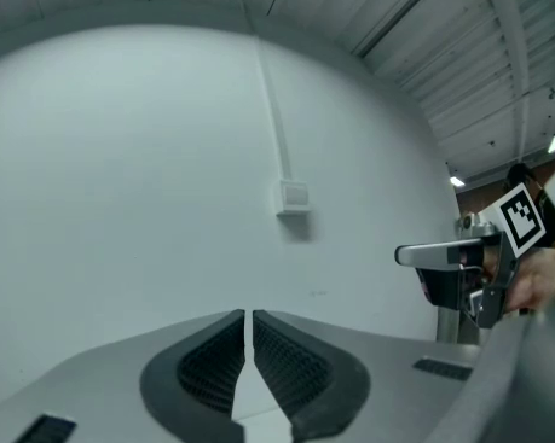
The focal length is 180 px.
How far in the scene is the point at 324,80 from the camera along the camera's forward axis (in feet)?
2.52

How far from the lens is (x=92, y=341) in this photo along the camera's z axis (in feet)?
0.71

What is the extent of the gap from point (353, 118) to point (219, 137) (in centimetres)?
66.1

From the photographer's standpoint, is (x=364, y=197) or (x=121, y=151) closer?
(x=121, y=151)

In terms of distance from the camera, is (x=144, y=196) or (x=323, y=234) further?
(x=323, y=234)

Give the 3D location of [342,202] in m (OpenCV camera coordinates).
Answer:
(0.220, -0.064, 0.611)

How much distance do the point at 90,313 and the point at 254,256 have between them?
15.59 inches

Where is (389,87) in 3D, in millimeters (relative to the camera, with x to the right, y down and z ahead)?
(992, -1107, 1264)

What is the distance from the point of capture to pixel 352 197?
641 millimetres

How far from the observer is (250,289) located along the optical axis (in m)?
0.41

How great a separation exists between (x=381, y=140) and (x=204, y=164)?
2.911ft

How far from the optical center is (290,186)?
0.47 metres

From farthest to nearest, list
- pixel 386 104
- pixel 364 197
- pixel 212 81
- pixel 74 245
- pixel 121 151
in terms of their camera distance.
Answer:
pixel 386 104, pixel 364 197, pixel 212 81, pixel 121 151, pixel 74 245

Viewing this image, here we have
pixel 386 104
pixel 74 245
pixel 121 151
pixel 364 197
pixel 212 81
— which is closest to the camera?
pixel 74 245

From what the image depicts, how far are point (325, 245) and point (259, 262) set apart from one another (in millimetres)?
216

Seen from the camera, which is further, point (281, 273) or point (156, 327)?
point (281, 273)

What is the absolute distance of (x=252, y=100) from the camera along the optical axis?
52.9cm

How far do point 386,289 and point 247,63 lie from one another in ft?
3.30

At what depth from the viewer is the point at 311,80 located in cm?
71.4

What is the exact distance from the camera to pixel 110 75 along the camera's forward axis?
0.32 metres

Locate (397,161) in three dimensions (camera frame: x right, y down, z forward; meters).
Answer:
(0.644, -0.315, 0.895)

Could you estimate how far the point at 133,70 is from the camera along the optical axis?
0.36m

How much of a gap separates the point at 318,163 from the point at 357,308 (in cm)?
48.9
